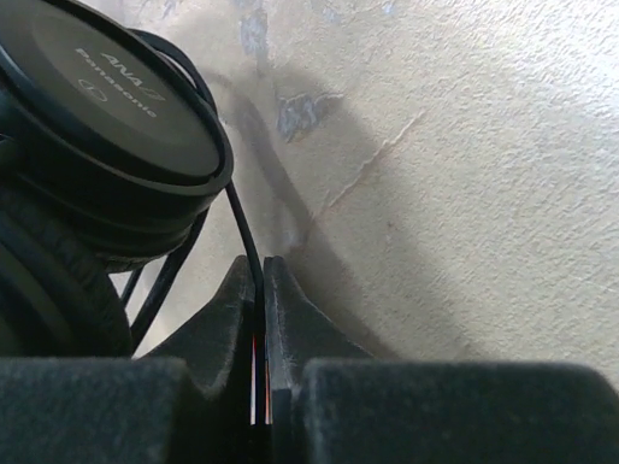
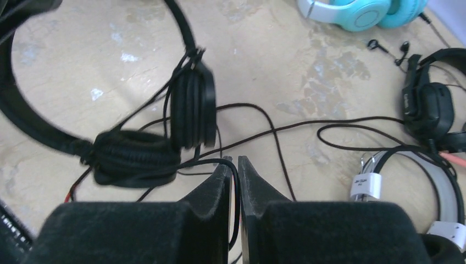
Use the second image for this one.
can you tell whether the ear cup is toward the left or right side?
right
